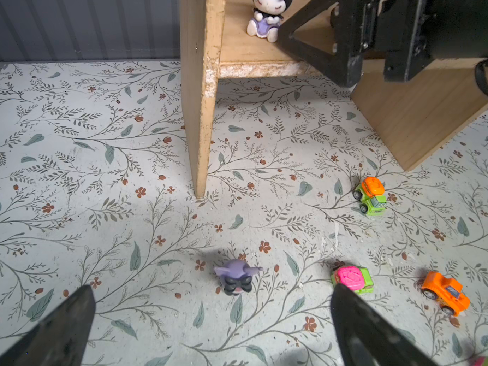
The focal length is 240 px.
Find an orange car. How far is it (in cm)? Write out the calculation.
Location: (441, 289)
Endpoints: (438, 302), (456, 280)
Size in pixels = √((456 - 438)² + (302 - 280)²) = 28 px
True size ≈ 3.4 cm
Distance from the camera = focal length · true size / size in pixels = 240 · 3.4 / 28 = 29.1 cm
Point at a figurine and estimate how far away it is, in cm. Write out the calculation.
Location: (236, 272)
Endpoints: (221, 285), (258, 267)
Size in pixels = √((258 - 221)² + (285 - 267)²) = 41 px
True size ≈ 4.4 cm
Distance from the camera = focal length · true size / size in pixels = 240 · 4.4 / 41 = 25.8 cm
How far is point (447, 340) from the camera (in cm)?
28.8
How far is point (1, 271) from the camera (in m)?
0.288
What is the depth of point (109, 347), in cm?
25.7
